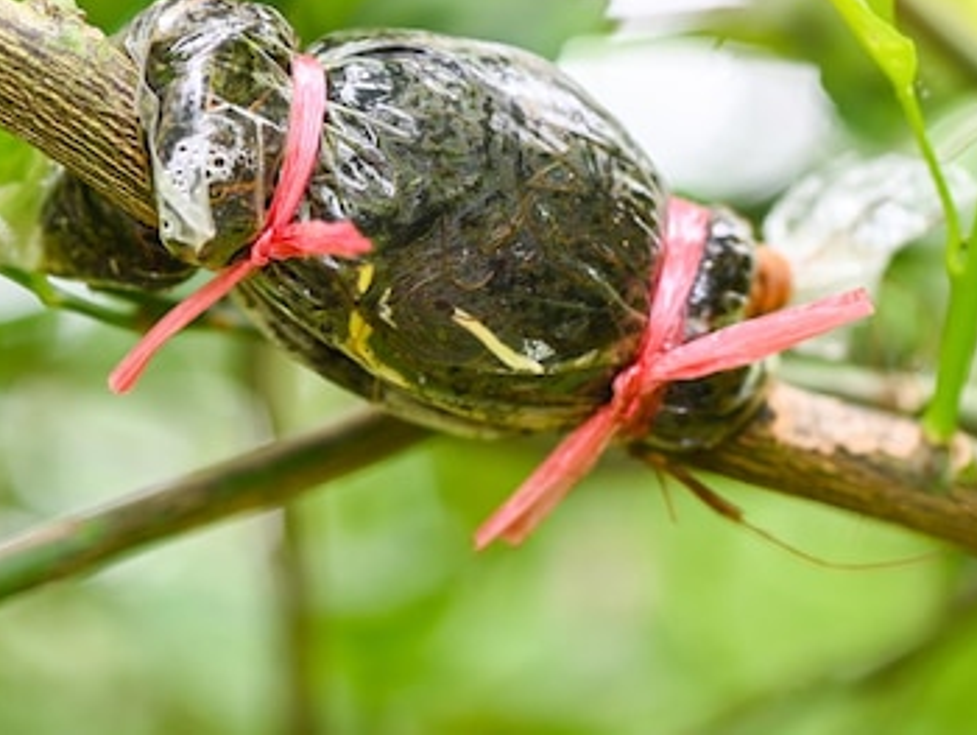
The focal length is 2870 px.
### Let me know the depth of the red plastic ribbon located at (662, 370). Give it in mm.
Approximately 393 millimeters.

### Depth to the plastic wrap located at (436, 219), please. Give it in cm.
Approximately 37.6 centimeters.

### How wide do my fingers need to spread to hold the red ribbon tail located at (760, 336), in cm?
Approximately 0.5 centimeters.

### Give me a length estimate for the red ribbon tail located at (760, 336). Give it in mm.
Approximately 32 millimeters.

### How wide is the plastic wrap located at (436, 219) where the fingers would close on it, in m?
Approximately 0.050 meters.

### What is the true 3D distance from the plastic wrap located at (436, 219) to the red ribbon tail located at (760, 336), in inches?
Approximately 1.9 inches.

